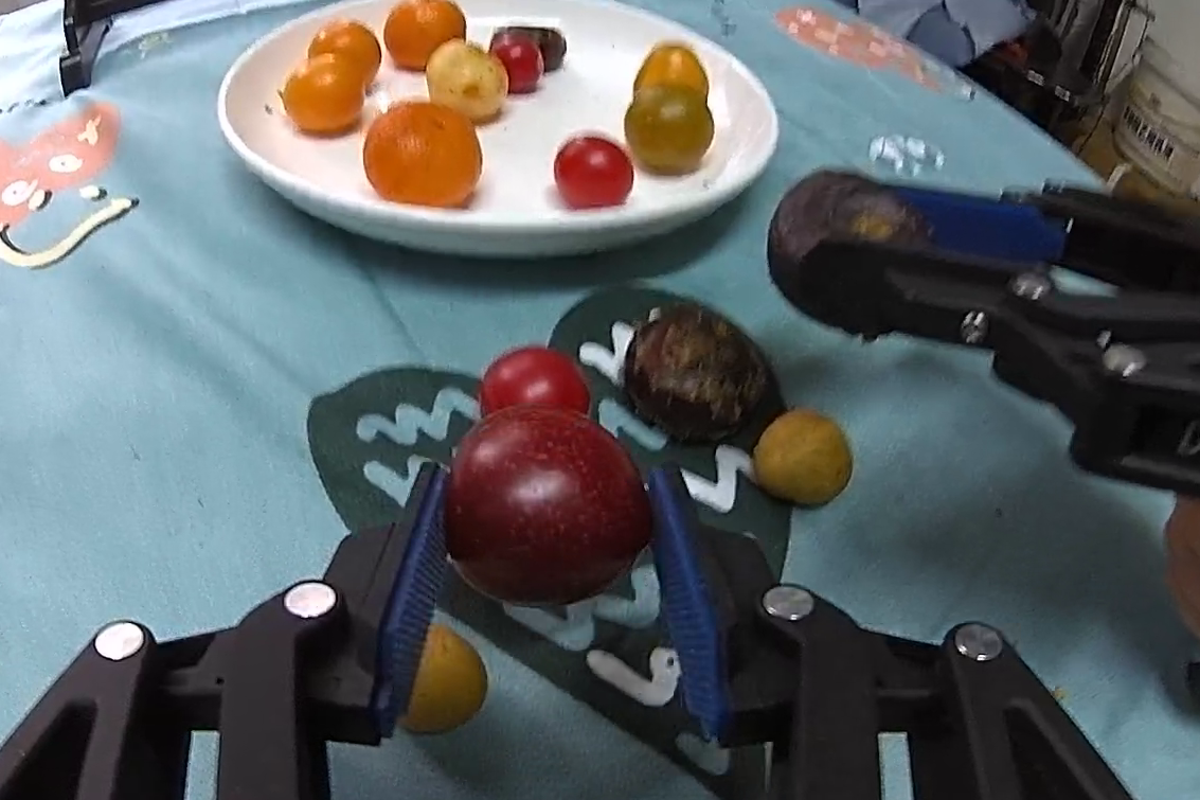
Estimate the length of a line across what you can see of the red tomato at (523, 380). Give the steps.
Real size ≈ 2.8 cm
Edge pixels: (481, 381), (585, 380)
Size in pixels = √((585 − 481)² + (381 − 380)²) = 104 px
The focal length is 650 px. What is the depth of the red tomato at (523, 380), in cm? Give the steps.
Distance from the camera = focal length × real size ÷ size in pixels = 650 × 2.8 ÷ 104 = 17.5 cm
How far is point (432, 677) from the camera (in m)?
0.116
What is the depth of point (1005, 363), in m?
0.097
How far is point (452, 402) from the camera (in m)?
0.189
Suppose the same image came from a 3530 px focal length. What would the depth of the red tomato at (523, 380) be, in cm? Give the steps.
Distance from the camera = focal length × real size ÷ size in pixels = 3530 × 2.8 ÷ 104 = 95.0 cm
